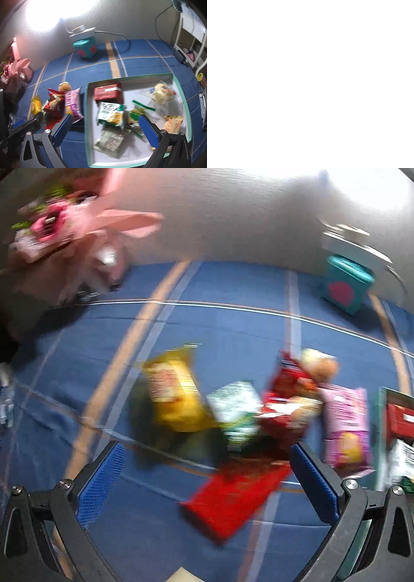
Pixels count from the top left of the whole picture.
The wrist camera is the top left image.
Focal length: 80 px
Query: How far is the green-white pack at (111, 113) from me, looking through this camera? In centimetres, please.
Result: 17.1 cm.
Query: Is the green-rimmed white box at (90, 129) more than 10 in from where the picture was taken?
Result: No.
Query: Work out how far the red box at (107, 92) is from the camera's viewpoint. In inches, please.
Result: 8.2 in.
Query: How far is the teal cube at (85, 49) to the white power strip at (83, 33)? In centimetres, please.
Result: 7.2 cm.
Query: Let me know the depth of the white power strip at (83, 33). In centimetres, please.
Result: 24.7 cm.
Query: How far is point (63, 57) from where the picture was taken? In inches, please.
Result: 15.5 in.
